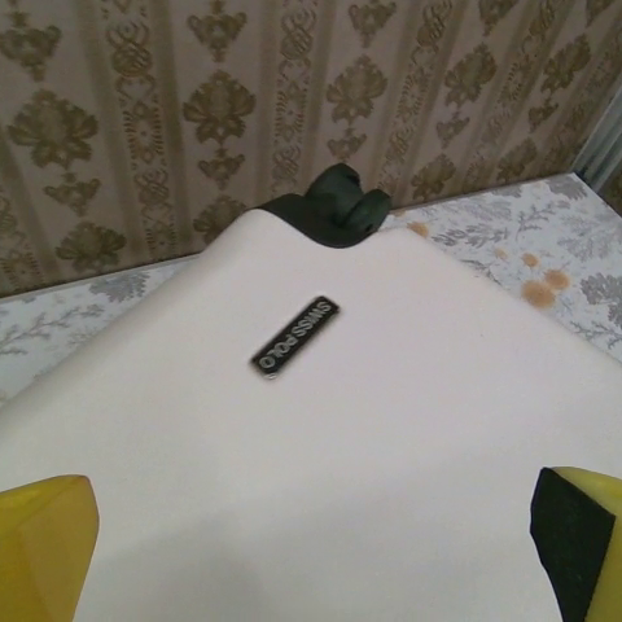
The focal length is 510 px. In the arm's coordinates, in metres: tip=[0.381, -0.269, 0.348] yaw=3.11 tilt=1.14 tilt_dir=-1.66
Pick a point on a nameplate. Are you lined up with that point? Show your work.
Nameplate: at (294, 336)
Spot straight below the gripper: (277, 602)
Offset right in the picture ≈ 0.003 m
Offset up in the picture ≈ 0.111 m
Picture right, in the arm's axes = (cos(yaw), sin(yaw)) = (cos(3.11), sin(3.11)) = (-1.000, 0.032)
Picture up, in the arm's axes = (-sin(yaw), cos(yaw)) = (-0.032, -1.000)
Move = offset right × picture right + offset up × picture up = 0.003 × (-1.000, 0.032) + 0.111 × (-0.032, -1.000) = (-0.007, -0.111) m
New position = tip + move = (0.381, -0.269) + (-0.007, -0.111) = (0.374, -0.380) m
Distance to move = √((-0.007)² + (-0.111)²) = 0.111 m
Lined up (within 0.02 m)? 0.111 ≥ 0.02, so no
